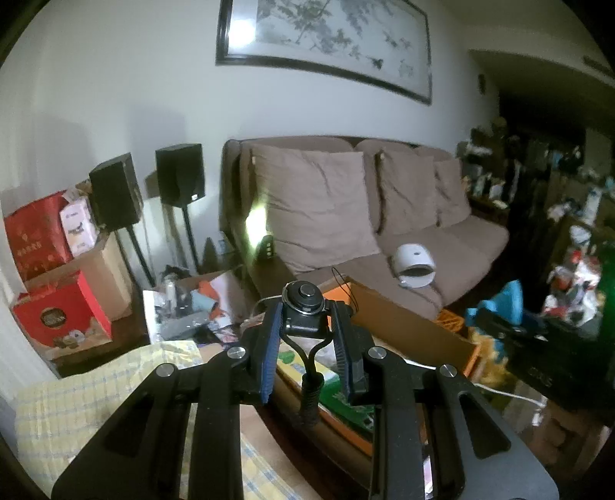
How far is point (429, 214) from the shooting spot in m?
1.367

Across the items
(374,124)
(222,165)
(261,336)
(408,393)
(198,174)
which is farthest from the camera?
(374,124)

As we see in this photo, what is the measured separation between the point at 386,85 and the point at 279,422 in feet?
5.904

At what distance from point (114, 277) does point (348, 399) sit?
82.2 centimetres

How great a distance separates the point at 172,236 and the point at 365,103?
1357 millimetres

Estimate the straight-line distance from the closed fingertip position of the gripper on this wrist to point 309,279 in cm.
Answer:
75.8

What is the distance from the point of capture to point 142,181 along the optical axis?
842 mm

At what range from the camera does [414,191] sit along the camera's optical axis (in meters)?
1.280

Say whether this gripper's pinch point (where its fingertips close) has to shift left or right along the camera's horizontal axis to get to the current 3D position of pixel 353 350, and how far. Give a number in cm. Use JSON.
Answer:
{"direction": "right", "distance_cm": 1.8}

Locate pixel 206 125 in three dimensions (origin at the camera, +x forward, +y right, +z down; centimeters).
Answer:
(90.0, -44.5, -54.9)

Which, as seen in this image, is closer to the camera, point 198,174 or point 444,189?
point 198,174

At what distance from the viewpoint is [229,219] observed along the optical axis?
106.5 cm

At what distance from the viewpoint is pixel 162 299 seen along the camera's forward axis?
2.156ft

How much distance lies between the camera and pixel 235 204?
41.16 inches

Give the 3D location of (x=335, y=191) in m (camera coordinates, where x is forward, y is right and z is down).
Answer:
(1.011, 0.132, -0.244)

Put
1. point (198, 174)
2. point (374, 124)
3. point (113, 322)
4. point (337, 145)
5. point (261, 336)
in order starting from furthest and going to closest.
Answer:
point (374, 124)
point (337, 145)
point (198, 174)
point (113, 322)
point (261, 336)

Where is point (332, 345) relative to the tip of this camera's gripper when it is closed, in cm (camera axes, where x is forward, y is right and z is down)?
(22.7, 4.3, 12.4)

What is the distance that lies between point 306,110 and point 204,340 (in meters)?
1.153

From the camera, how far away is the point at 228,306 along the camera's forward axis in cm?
76.4

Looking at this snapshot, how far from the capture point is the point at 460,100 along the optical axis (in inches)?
71.27

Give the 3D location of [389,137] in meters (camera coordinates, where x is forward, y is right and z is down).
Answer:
(1.474, 0.595, -0.772)

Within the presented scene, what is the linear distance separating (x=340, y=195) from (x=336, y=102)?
2.027 feet

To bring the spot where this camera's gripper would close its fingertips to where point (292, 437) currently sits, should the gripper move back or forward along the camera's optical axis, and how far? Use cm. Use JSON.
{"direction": "forward", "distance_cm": 14.5}

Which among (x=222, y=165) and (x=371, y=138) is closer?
(x=222, y=165)

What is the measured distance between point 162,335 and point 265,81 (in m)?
1.137

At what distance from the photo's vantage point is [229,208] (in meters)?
1.063

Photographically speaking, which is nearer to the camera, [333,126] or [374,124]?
[333,126]
